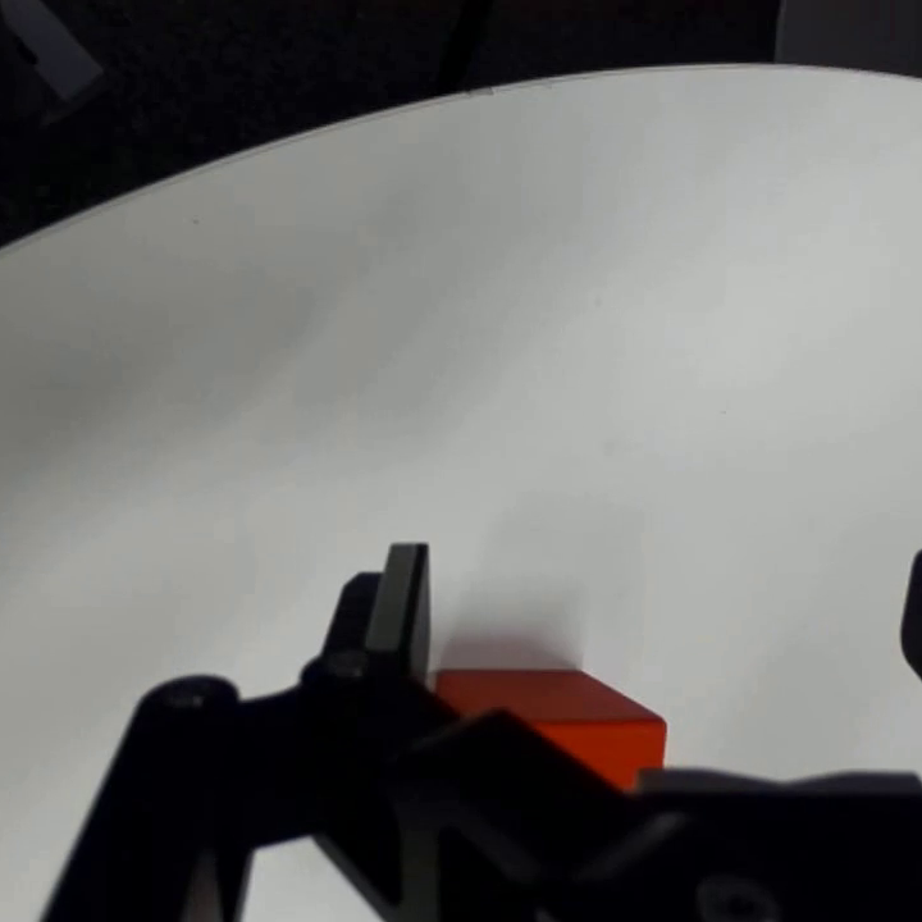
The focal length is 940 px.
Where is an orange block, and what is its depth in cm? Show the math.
Location: (578, 712)
Edge pixels: (471, 669), (663, 758)
Size in the image = sqrt((663 - 471)^2 + (758 - 669)^2) = 212 px
Real size ≈ 6.0 cm
Depth = focal length * real size / size in the image = 940 * 6.0 / 212 = 26.6 cm
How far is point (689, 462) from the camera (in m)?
0.301
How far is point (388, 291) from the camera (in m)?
0.259
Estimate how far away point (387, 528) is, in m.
0.265
